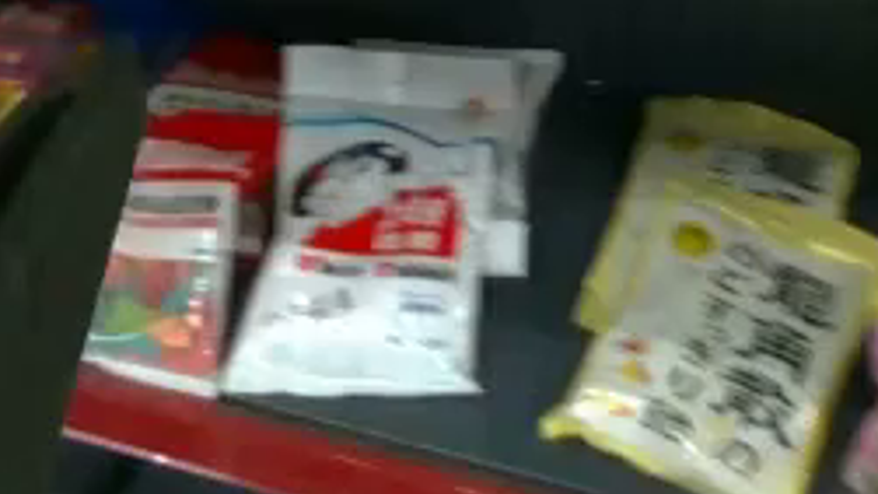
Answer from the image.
From this photo, how wide is the white packet at <362, 320>? Tell me briefly.
Answer: Around 112 mm across.
